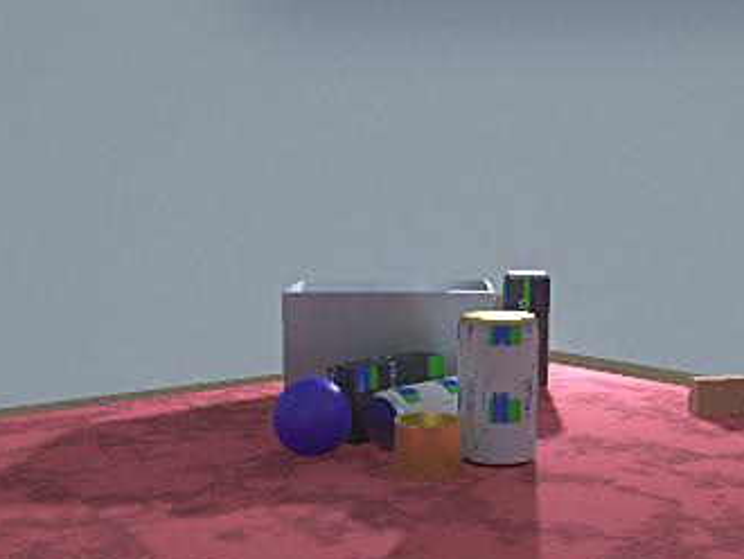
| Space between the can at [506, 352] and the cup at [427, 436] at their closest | 1.1 centimetres |
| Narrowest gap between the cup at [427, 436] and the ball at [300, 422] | 5.2 centimetres |
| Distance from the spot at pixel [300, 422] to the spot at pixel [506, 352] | 17.6 centimetres |
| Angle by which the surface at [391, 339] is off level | 90° |
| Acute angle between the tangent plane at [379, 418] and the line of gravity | 0° |
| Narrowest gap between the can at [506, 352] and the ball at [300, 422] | 9.0 centimetres |
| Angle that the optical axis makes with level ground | 5° |
